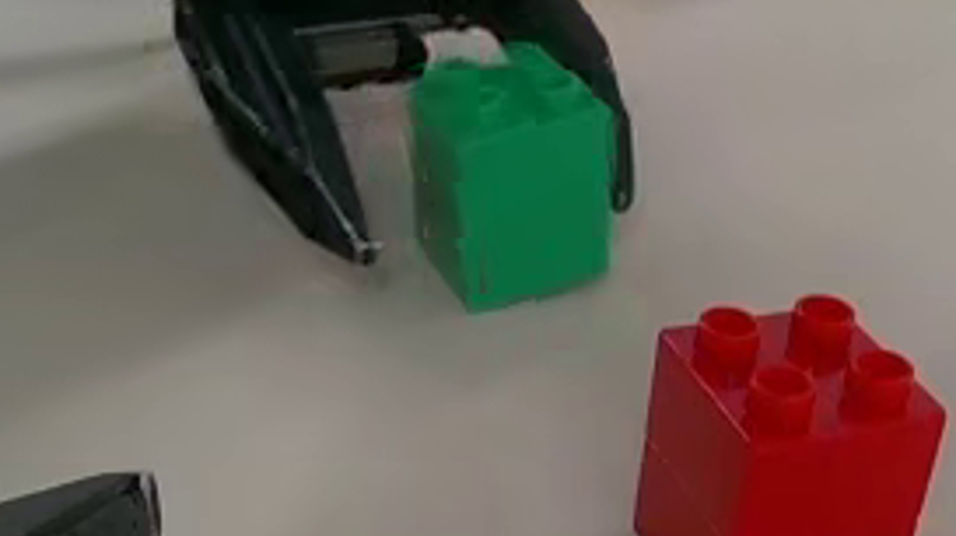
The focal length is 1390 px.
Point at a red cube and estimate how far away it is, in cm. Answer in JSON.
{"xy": [789, 425], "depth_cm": 18.1}
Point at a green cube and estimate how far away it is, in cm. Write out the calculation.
Pixel: (509, 141)
Edge pixels: (511, 47), (511, 303)
Apparent size = 303 - 47 = 256 px
True size ≈ 5.1 cm
Distance = focal length · true size / apparent size = 1390 · 5.1 / 256 = 27.7 cm
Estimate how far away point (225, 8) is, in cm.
28.4
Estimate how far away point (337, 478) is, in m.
0.23
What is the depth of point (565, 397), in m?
0.26
